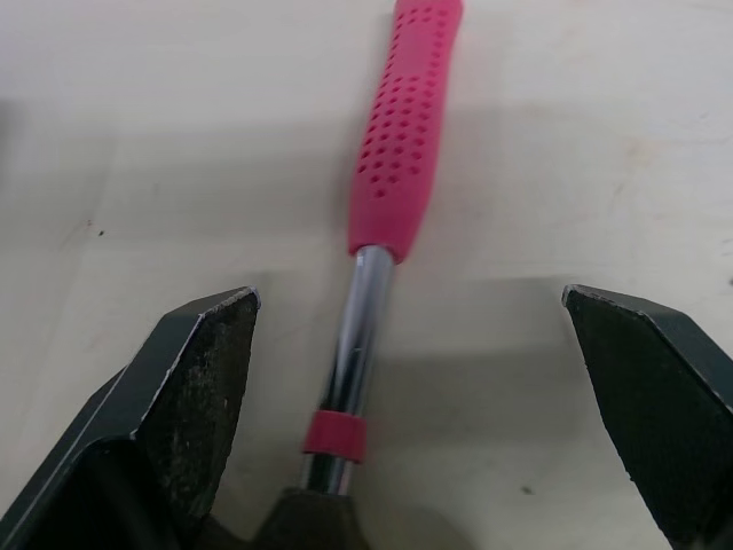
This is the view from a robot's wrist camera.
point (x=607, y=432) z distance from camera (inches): 3
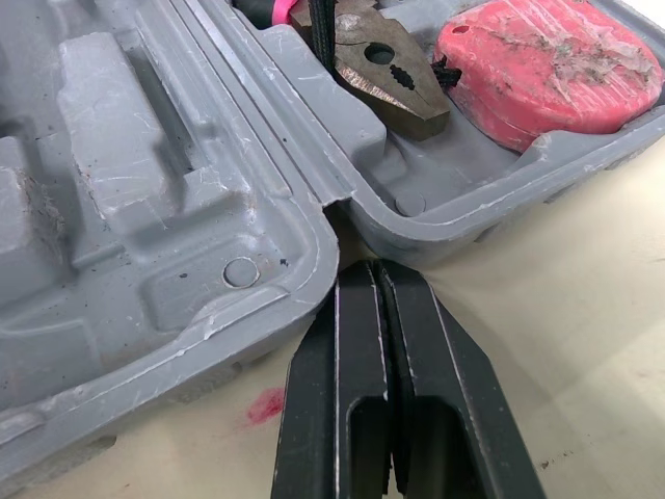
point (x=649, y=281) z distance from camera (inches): 4
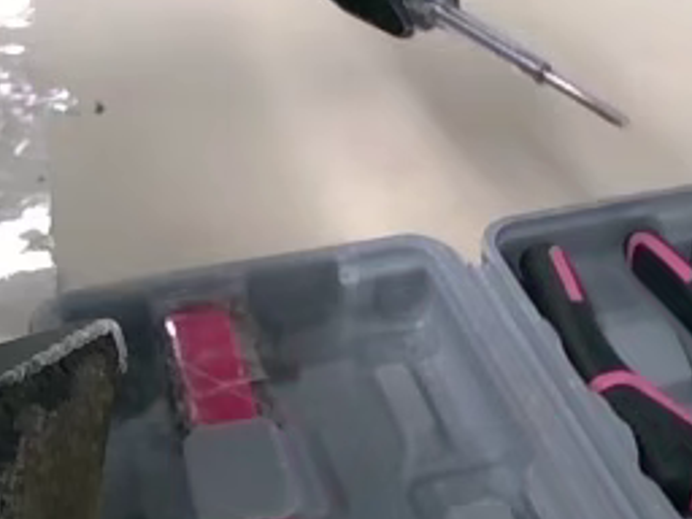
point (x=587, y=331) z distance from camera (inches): 11
